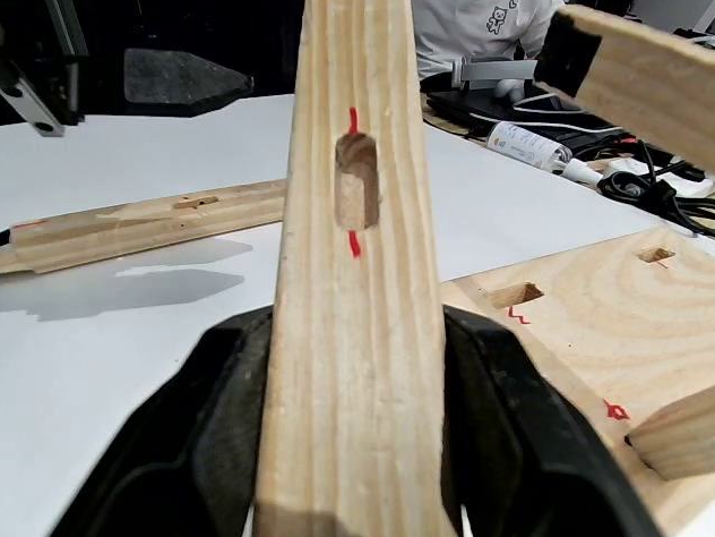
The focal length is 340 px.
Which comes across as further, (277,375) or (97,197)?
(97,197)

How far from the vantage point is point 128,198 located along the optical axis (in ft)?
0.961

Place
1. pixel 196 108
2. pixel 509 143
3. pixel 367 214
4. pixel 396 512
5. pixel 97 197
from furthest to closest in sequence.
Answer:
pixel 509 143
pixel 97 197
pixel 196 108
pixel 367 214
pixel 396 512

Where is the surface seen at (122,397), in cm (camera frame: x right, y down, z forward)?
(-10.7, 5.9, 15.4)

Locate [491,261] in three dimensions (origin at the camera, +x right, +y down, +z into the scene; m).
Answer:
(0.105, -0.005, 0.269)

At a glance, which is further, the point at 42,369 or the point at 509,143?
the point at 509,143

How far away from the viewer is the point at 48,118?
0.427ft

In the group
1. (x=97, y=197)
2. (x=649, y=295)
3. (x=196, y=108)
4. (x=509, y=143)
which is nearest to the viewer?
(x=196, y=108)

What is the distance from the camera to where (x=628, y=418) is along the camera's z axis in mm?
140

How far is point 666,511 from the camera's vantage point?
0.367ft

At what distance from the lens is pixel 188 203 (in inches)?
9.97

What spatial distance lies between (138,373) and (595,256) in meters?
0.287

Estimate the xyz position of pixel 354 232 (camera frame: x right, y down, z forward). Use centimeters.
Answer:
(-0.1, -0.9, 8.9)

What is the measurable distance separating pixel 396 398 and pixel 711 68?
0.382 feet

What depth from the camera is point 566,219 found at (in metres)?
0.336

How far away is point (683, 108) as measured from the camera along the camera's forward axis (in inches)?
3.82

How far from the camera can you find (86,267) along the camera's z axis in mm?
219

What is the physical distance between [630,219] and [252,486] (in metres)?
0.418

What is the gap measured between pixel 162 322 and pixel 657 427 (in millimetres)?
231

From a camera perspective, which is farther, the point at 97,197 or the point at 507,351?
the point at 97,197

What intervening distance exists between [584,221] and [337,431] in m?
0.357

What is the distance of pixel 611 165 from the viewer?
1.377 ft

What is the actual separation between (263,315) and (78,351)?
0.152 metres
